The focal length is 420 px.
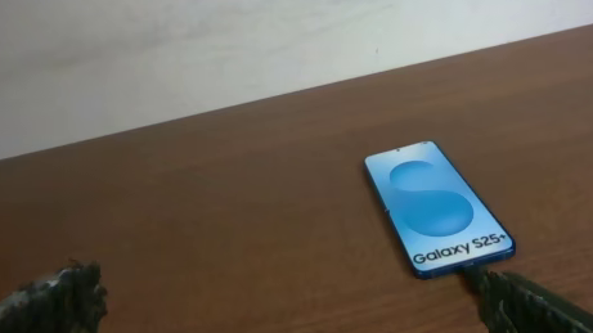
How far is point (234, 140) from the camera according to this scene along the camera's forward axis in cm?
53.4

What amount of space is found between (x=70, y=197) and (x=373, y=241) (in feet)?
1.23

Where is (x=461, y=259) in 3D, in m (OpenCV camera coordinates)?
(0.116, 0.065, 0.295)

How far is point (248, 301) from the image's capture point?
31.6 cm

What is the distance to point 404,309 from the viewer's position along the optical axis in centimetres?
28.2

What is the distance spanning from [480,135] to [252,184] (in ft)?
0.79

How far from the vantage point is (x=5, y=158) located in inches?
25.83

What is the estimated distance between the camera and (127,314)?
33.3cm

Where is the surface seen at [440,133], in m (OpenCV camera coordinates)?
(0.155, -0.036, 0.447)

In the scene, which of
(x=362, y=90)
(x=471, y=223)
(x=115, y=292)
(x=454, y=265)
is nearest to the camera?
(x=454, y=265)

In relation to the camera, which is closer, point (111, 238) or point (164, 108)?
point (111, 238)

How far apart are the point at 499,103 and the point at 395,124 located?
0.12 meters

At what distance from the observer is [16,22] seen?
1.792 ft

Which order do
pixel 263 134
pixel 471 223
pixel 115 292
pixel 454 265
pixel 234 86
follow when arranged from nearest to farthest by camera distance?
pixel 454 265, pixel 471 223, pixel 115 292, pixel 263 134, pixel 234 86

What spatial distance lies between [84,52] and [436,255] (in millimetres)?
529

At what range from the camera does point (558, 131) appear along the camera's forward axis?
0.40 meters

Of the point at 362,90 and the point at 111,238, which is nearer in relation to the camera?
the point at 111,238

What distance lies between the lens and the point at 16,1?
1.747 ft

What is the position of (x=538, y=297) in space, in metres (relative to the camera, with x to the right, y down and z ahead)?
(0.048, 0.026, 0.083)

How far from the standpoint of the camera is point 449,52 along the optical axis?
604 mm

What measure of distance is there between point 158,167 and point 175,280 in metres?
0.20

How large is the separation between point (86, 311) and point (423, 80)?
533 millimetres

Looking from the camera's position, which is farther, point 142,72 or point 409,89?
point 142,72
